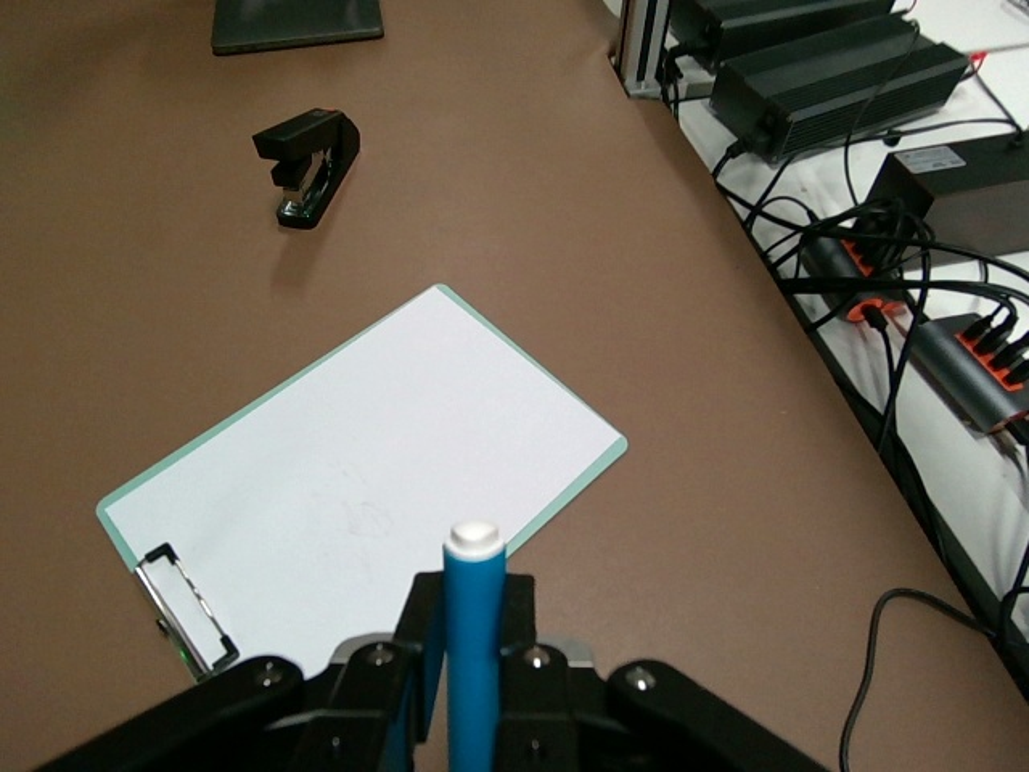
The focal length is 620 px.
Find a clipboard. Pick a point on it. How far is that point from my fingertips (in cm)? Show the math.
Where the fingertips would meet: at (477, 615), depth ≈ 16.4 cm
Clipboard: at (301, 513), depth ≈ 42.1 cm
Ahead = object depth − fingertip depth = 42.1 − 16.4 = 25.7 cm
Right of the fingertips ≈ -13.6 cm
Down from the fingertips ≈ 2.5 cm
Straight-line distance = √(ahead² + right² + down²) = √(25.7² + (-13.6)² + 2.5²) = 29.2 cm
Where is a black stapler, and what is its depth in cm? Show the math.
Position in the image: (315, 145)
Opposite edges: (300, 116), (327, 206)
Size in pixels = √((327 − 300)² + (206 − 116)²) = 94 px
Actual size ≈ 8.2 cm
Depth = focal length × actual size ÷ size in pixels = 620 × 8.2 ÷ 94 = 54.1 cm
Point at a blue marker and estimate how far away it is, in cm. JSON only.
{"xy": [473, 550], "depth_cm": 15.0}
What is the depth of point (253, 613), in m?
0.383
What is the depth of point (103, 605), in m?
0.389
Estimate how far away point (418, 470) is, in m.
0.441
